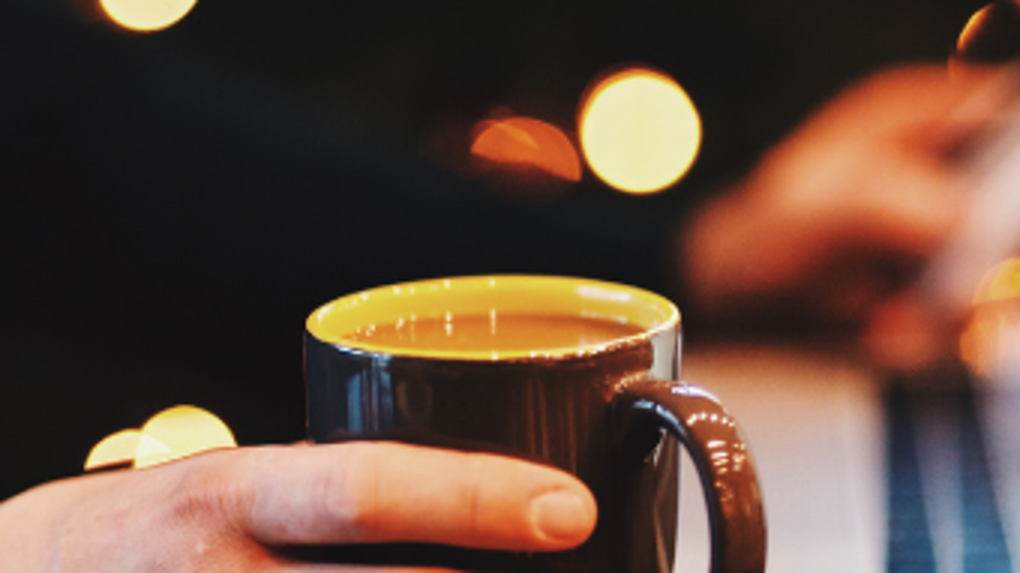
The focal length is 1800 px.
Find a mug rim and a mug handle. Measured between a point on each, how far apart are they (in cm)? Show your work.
Mug rim: at (511, 283), depth ≈ 44.9 cm
Mug handle: at (727, 535), depth ≈ 37.6 cm
Gap in the image plane ≈ 7.9 cm
Depth gap = 44.9 - 37.6 = 7.3 cm
Distance = sqrt(gap in the image plane^2 + depth gap^2) = sqrt(7.9^2 + 7.3^2) = 10.8 cm
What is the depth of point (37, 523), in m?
0.432
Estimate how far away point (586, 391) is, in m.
0.390
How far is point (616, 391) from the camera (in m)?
0.395
